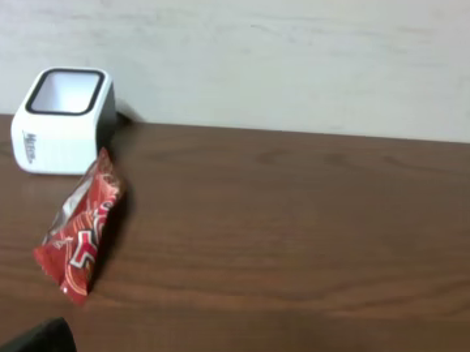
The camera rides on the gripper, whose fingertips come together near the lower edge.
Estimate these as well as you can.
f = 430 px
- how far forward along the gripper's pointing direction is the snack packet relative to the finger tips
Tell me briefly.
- Roughly 7.8 in.
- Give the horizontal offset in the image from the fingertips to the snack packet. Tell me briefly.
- 6.3 in left or so.
